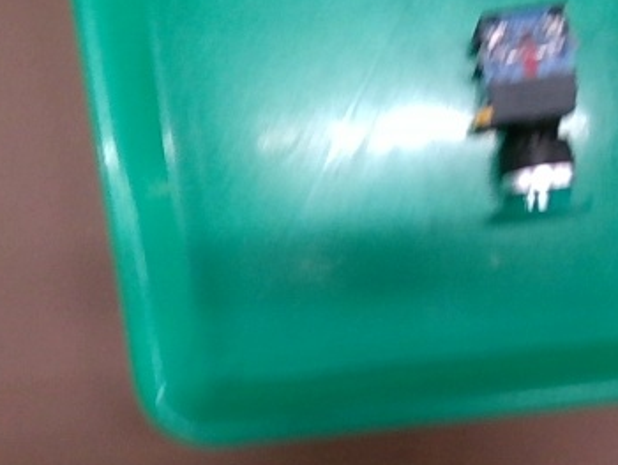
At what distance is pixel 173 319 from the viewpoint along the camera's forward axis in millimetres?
290

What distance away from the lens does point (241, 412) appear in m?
0.283

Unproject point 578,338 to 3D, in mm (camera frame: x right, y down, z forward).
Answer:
(115, 45, 279)

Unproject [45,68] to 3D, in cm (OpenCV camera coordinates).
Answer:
(-10.8, -6.7, 30.4)

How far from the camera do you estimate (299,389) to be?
0.287 metres

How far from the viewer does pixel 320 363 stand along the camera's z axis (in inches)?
11.60

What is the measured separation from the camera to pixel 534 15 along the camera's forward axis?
0.817ft

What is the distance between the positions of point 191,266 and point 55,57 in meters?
0.102

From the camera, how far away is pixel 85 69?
0.276 m

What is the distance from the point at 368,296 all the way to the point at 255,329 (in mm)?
51

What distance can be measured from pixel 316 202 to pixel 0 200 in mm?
135

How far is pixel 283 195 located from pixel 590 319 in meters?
0.141

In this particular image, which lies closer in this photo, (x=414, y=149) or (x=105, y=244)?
(x=414, y=149)

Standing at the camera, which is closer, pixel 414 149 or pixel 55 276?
pixel 414 149

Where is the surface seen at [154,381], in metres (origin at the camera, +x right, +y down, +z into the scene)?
(-0.061, 0.060, 0.281)

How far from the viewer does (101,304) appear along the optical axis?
0.308 meters

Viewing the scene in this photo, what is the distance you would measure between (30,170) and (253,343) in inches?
4.66

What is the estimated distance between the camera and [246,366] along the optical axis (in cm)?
29.9

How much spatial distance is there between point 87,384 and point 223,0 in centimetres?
17.4

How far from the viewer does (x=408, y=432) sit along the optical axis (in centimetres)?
29.3
